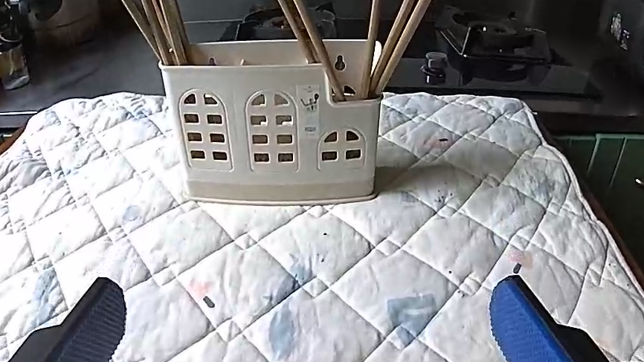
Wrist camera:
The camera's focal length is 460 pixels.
Prompt: To centre the pot at (55, 5) in the frame, would a left or right pan of the camera help?
Response: left

Prompt: Counting pixel columns from the left edge, does the pot at (55, 5) come after the middle column?
Response: no

